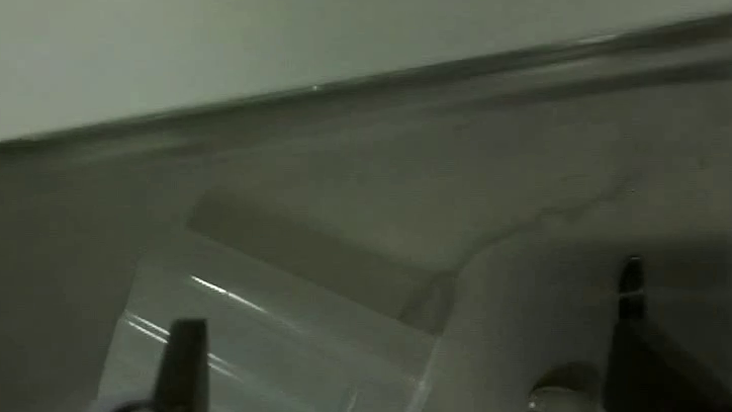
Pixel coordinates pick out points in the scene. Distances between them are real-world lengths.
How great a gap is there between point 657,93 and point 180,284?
1.000 ft

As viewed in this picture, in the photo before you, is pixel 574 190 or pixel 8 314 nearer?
pixel 574 190

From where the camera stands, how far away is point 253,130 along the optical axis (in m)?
0.495

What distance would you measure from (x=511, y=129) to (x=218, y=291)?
20.6 centimetres

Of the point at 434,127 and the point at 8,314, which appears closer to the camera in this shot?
the point at 434,127

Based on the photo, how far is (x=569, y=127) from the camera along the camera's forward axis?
0.470 metres

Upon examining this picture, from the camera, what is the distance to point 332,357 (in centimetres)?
44.3

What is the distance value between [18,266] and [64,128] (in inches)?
9.19

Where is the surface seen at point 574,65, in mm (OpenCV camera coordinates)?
(117, -79, 451)

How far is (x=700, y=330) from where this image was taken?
0.492 metres

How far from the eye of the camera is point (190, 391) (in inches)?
4.74

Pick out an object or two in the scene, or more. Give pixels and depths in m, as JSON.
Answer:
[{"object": "jar", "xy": [290, 344], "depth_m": 0.448}, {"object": "spoon", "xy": [557, 409], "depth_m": 0.509}]

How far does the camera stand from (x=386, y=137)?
1.591 ft

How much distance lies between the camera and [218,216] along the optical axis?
0.514 metres

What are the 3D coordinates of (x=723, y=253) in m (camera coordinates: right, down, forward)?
(0.212, 0.030, 0.478)

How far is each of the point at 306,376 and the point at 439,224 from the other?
0.132 metres

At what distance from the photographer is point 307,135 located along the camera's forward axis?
1.614ft

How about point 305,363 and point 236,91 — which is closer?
point 236,91
